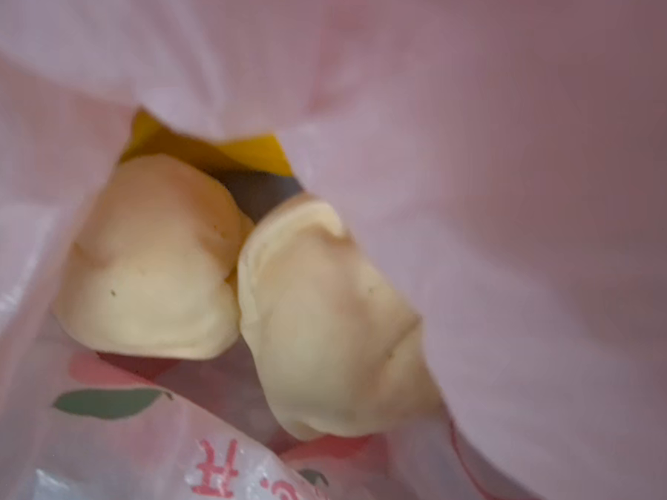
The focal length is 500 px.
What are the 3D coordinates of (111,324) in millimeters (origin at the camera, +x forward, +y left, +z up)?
(140, 67, -21)

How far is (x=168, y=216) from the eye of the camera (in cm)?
14.1

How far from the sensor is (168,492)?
117mm

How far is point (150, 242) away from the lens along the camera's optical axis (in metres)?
0.14

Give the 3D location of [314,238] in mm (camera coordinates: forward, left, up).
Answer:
(126, 6, 3)

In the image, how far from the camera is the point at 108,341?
14.2cm

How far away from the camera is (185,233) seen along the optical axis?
0.14 meters

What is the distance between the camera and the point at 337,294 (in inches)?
4.88

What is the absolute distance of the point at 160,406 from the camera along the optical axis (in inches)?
4.95

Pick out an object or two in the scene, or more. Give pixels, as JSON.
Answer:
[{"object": "plastic bag", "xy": [641, 147]}]

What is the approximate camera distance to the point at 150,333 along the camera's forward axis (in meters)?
0.14
